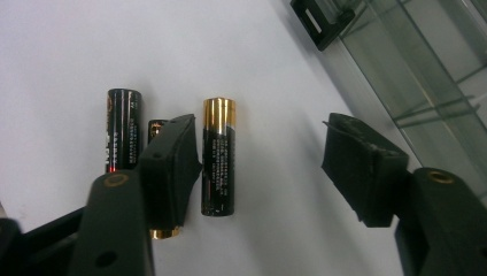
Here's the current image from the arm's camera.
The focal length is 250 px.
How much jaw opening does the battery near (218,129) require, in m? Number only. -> 0.013
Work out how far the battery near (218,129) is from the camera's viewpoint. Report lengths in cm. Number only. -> 10.3
